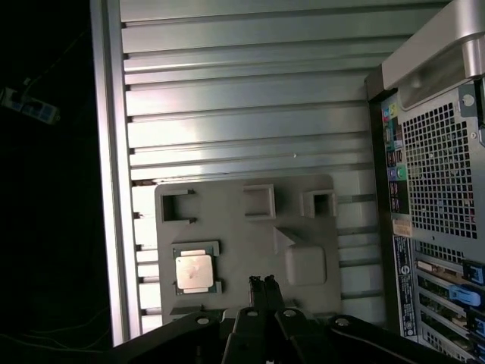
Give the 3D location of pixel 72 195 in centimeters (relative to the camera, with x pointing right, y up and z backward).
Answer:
(-67.1, -3.0, -118.6)

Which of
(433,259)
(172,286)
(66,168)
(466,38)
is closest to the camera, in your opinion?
(466,38)

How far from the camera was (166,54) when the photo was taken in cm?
37.4

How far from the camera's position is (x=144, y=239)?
37.0 centimetres

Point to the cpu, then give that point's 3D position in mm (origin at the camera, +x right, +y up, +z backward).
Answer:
(193, 271), at (-55, -98, -348)

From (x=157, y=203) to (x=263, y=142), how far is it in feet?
0.49

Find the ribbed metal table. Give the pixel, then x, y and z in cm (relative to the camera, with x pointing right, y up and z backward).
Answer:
(242,99), at (0.2, 11.0, -37.3)

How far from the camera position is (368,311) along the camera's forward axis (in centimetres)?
36.7

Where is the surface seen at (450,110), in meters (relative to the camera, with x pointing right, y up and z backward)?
(0.173, 0.063, -0.244)

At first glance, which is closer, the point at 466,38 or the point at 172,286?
the point at 466,38

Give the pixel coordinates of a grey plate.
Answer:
(228,221)

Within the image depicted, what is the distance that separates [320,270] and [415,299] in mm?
204

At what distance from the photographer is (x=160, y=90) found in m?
0.37

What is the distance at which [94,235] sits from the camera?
3.895 feet

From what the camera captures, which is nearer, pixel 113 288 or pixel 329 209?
pixel 329 209

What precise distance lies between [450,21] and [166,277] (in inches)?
14.37

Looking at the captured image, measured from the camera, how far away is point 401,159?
321 millimetres

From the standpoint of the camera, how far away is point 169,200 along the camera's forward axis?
348mm

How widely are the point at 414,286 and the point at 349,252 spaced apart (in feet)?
0.27

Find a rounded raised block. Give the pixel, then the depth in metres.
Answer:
(304, 265), 0.225 metres

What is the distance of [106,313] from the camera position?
1.19 metres
